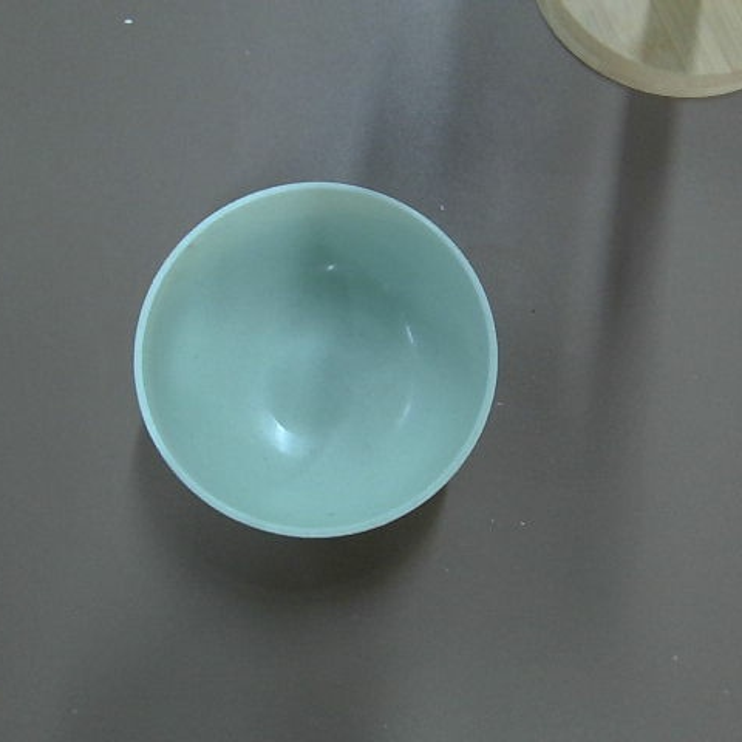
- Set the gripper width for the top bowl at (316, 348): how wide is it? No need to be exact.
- Maybe 5 inches.
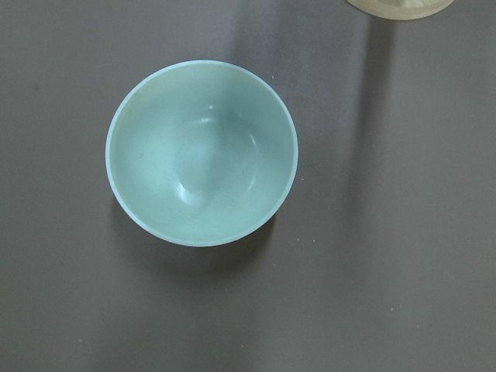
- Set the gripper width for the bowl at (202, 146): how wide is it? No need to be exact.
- Maybe 5 inches.
